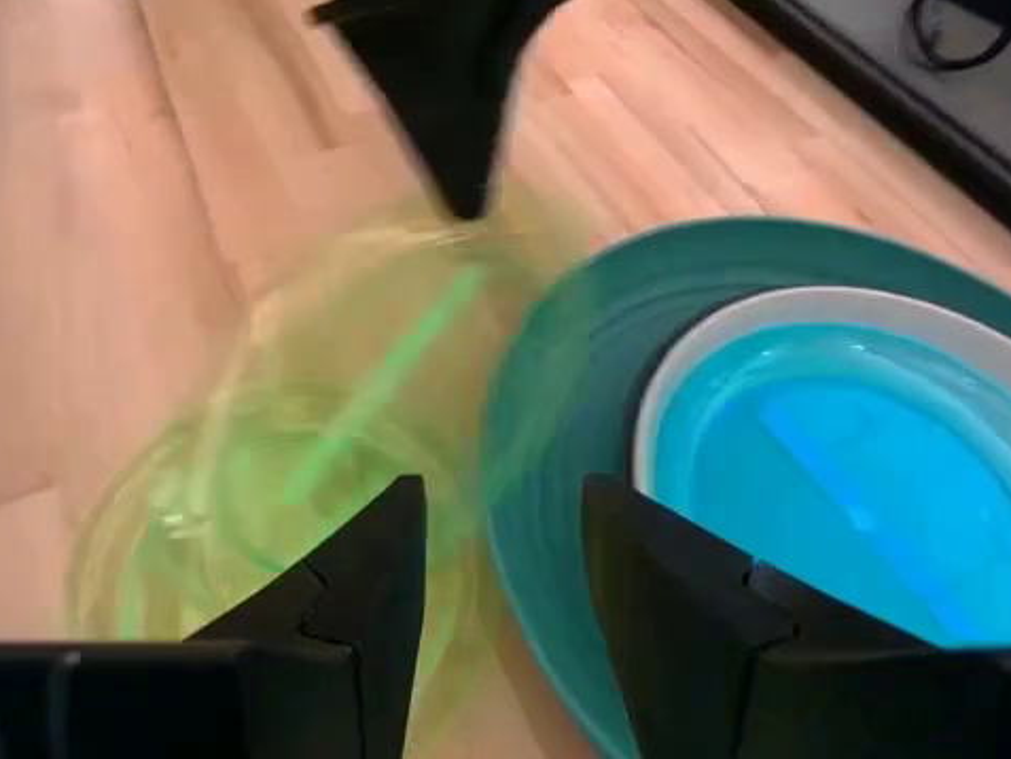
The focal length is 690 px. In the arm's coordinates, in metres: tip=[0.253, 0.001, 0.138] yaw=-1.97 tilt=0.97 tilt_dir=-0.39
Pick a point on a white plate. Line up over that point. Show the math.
White plate: pixel (677, 367)
Going straight down, the gripper lands at: (485, 690)
Error right in the picture ≈ 0.078 m
Error up in the picture ≈ 0.111 m
Picture right, in the arm's axes = (cos(yaw), sin(yaw)) = (cos(-1.97), sin(-1.97)) = (-0.389, -0.921)
Picture up, in the arm's axes = (-sin(yaw), cos(yaw)) = (0.921, -0.389)
Move = error right · picture right + error up · picture up = 0.078 · (-0.389, -0.921) + 0.111 · (0.921, -0.389) = (0.072, -0.115) m
New position = tip + move = (0.253, 0.001) + (0.072, -0.115) = (0.325, -0.114) m
Distance to move = √(0.072² + (-0.115)²) = 0.136 m
Already lined up (within 0.02 m)? 0.136 ≥ 0.02, so no
